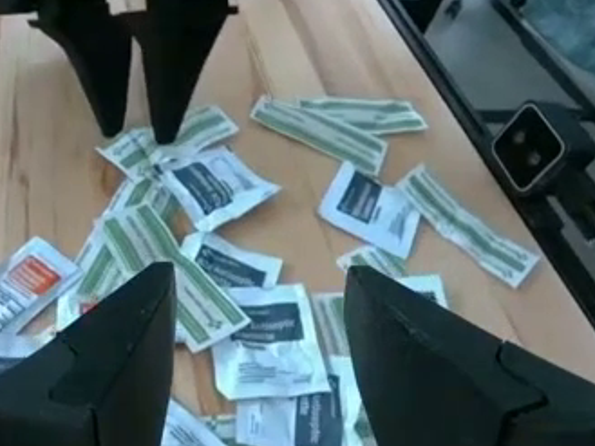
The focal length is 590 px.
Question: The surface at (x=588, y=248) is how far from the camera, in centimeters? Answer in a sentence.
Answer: In this image, the depth of the surface at (x=588, y=248) is roughly 37.8 cm.

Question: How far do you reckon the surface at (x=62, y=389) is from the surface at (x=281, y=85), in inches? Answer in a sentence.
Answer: The direct distance between the surface at (x=62, y=389) and the surface at (x=281, y=85) works out to 14.5 in.

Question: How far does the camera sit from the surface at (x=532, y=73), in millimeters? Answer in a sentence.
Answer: The surface at (x=532, y=73) appears at a camera distance of 2281 mm.

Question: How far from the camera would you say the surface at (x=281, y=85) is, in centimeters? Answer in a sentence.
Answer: In this image, the depth of the surface at (x=281, y=85) is roughly 41.0 cm.

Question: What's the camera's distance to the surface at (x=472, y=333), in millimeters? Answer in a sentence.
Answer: Along the camera's viewing axis, the surface at (x=472, y=333) is 82 mm out.

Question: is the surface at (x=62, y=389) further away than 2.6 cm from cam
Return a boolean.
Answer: True

